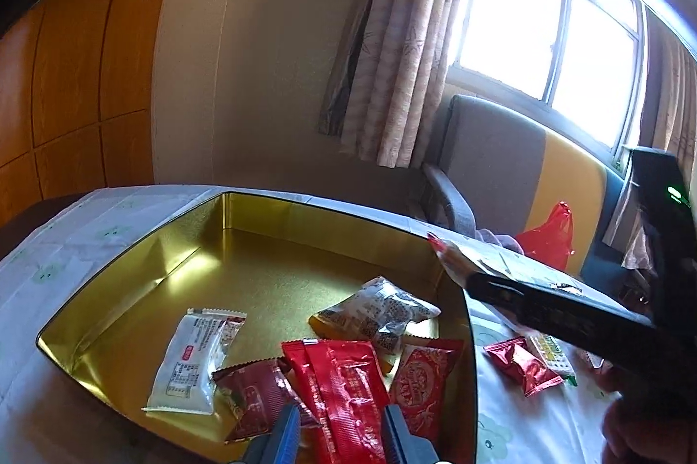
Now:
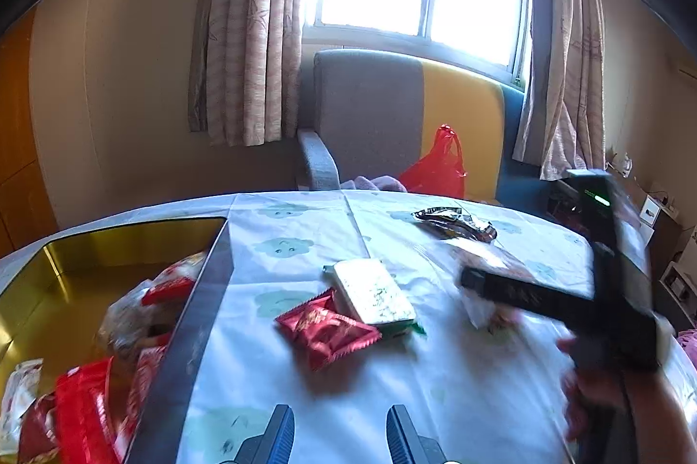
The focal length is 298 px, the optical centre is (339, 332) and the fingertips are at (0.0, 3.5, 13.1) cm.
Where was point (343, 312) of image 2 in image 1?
[537, 356]
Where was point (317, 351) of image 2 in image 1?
[530, 382]
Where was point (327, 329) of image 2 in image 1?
[533, 366]
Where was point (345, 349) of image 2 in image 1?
[543, 385]
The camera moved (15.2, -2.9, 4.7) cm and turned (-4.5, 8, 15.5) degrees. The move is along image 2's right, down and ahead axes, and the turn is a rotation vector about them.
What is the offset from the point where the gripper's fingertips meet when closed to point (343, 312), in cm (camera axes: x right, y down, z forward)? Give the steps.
Same point in image 1: (537, 356)
Lens distortion: too large to triangulate
Depth ≈ 23.4 cm
Right of the camera = (x - centre x) · depth / focal length = (343 - 339) · 23.4 / 298 = 0.3 cm
Down from the camera = (y - centre y) · depth / focal length = (312 - 332) · 23.4 / 298 = -1.6 cm
Offset = (right, down, depth) - fingertips = (0.3, -1.6, 23.4) - (0.0, 3.5, 13.1) = (0.3, -5.1, 10.3) cm
Would the fingertips close on that exact spot? no
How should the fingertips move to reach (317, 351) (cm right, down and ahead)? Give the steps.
Same point in image 1: (530, 382)
Lens distortion: too large to triangulate
Depth ≈ 19.5 cm
Right of the camera = (x - centre x) · depth / focal length = (317 - 339) · 19.5 / 298 = -1.4 cm
Down from the camera = (y - centre y) · depth / focal length = (351 - 332) · 19.5 / 298 = 1.2 cm
Offset = (right, down, depth) - fingertips = (-1.4, 1.2, 19.5) - (0.0, 3.5, 13.1) = (-1.4, -2.3, 6.4) cm
Would the fingertips close on that exact spot? no
